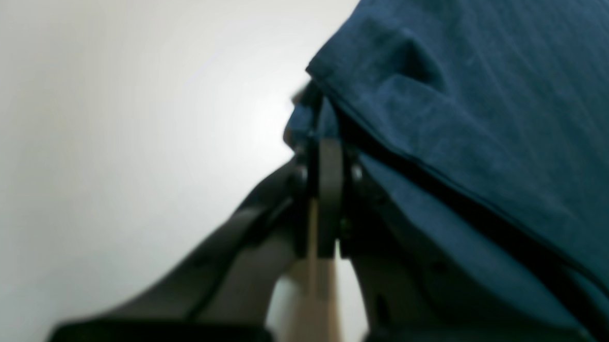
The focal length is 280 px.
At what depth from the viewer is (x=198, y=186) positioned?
0.376 ft

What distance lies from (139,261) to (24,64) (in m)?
0.089

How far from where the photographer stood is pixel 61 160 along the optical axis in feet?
0.352

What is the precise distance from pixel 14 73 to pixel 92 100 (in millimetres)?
29

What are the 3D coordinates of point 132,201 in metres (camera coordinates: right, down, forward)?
(-0.065, 0.011, 0.109)

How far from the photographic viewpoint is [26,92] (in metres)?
0.110

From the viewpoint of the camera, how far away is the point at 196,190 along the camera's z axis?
114 mm

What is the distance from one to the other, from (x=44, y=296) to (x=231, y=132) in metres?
0.086

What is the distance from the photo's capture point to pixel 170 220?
110mm

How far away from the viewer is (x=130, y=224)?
107mm

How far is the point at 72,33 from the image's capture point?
0.394 ft

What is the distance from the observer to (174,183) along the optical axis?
113 mm

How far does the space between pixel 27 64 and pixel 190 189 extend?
0.259 feet

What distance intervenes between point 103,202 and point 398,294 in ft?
0.349

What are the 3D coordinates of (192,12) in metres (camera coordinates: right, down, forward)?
(-0.053, -0.075, 0.135)

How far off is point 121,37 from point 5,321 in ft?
0.369

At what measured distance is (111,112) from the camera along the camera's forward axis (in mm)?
115

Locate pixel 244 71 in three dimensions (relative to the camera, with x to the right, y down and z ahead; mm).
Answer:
(-28, -46, 133)
